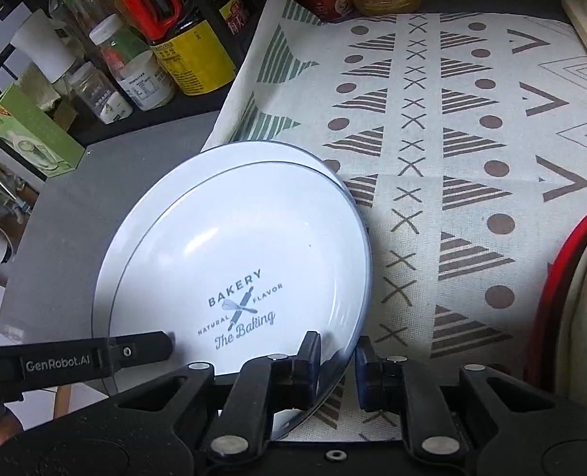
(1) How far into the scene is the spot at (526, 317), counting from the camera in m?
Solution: 0.17
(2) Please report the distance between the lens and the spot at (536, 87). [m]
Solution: 0.23
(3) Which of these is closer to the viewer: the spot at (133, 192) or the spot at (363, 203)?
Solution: spot at (363, 203)
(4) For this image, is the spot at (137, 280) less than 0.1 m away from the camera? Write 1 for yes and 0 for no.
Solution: 0
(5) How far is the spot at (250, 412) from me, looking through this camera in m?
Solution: 0.07
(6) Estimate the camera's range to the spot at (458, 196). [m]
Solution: 0.21
